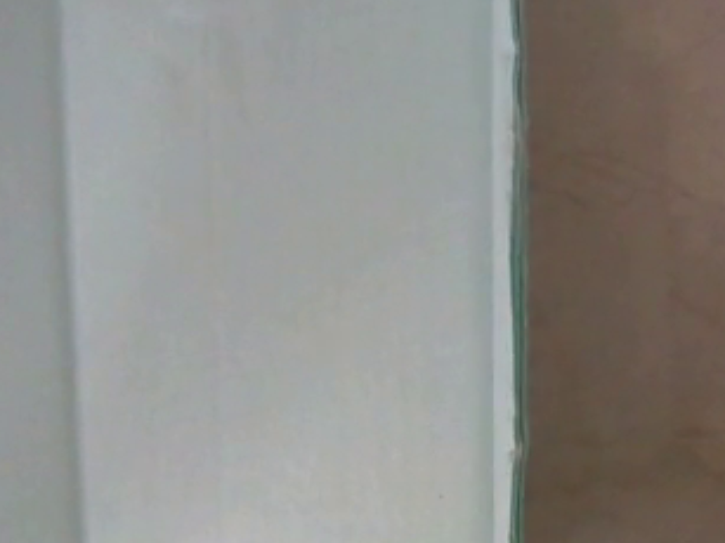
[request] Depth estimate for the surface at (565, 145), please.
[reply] 15.1 centimeters
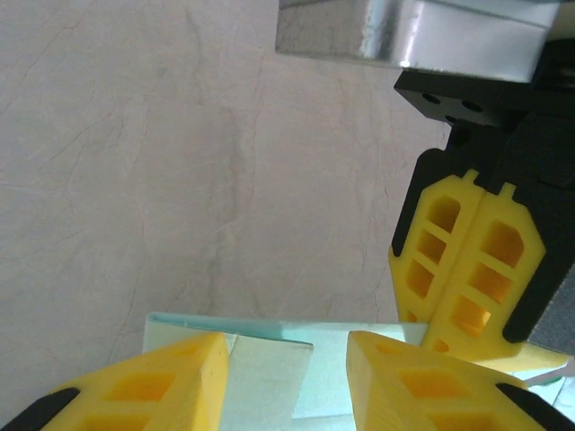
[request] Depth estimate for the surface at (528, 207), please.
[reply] 8.4 centimeters
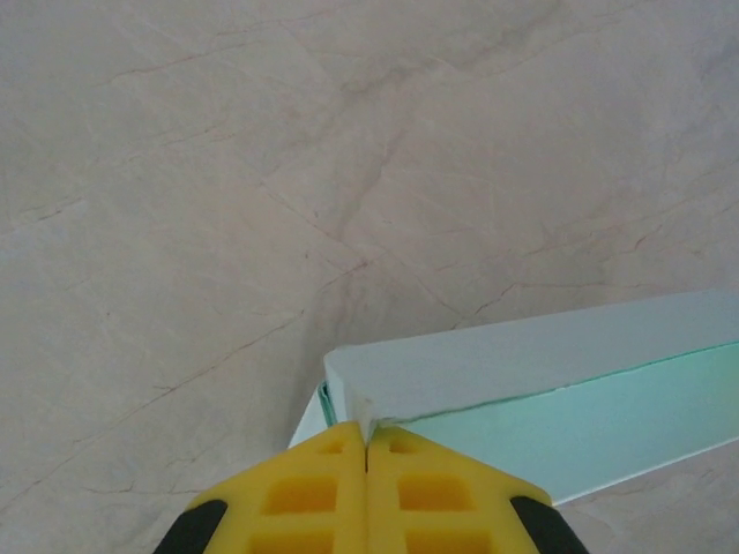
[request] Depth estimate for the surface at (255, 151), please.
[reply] 19.6 centimeters
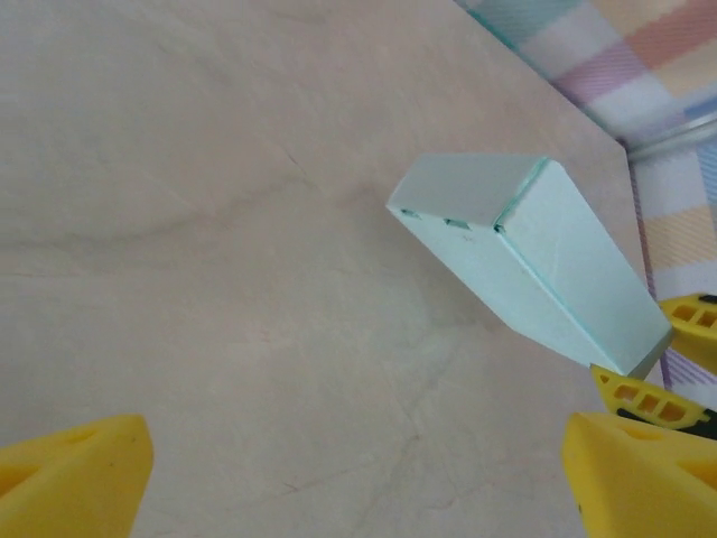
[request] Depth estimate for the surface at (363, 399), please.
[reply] 27.4 centimeters
